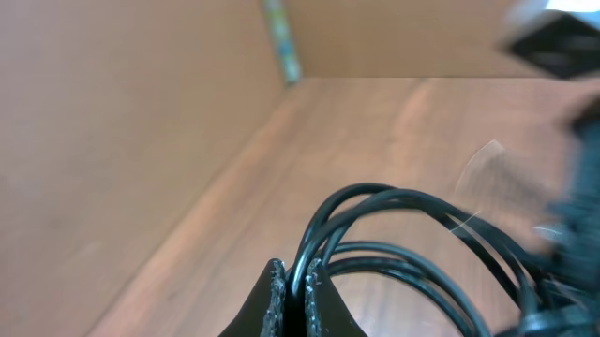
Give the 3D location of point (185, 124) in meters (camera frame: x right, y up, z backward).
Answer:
(-0.248, 0.094, -0.652)

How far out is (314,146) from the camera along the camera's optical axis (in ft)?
2.391

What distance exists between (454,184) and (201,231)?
19.72 inches

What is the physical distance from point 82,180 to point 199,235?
0.229 meters

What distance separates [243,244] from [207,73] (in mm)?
388

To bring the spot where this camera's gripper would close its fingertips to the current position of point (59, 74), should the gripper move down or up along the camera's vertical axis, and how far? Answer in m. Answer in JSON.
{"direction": "up", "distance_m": 0.175}

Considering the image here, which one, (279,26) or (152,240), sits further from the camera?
(279,26)

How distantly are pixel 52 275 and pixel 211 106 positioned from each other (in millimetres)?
432

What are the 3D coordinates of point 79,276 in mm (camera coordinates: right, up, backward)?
(-373, -182, -507)

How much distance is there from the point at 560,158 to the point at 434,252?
0.966 ft

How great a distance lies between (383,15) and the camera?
2.429 feet

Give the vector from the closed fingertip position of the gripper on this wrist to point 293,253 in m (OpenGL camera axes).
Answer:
(-0.012, -0.114, -0.440)

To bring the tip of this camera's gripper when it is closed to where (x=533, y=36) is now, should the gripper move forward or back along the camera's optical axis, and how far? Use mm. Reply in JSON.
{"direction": "forward", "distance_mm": 42}

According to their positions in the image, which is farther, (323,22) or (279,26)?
(279,26)

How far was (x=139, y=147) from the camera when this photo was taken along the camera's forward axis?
0.571m

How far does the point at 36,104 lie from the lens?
16.97 inches

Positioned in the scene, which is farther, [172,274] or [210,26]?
[210,26]

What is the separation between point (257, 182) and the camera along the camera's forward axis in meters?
0.692

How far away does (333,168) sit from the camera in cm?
66.0

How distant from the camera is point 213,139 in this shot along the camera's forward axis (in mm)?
726

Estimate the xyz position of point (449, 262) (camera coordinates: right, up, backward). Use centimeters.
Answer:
(22.2, -14.0, -45.3)

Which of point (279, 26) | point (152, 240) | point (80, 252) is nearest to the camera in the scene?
point (80, 252)

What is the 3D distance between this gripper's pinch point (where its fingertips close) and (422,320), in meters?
0.392

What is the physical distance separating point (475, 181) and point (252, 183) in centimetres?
45.0

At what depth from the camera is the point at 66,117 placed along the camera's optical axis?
0.464 meters

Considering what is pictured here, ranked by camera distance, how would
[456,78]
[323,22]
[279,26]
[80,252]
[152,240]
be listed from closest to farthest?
[80,252] → [152,240] → [456,78] → [323,22] → [279,26]

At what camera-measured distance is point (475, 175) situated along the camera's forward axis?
550 mm
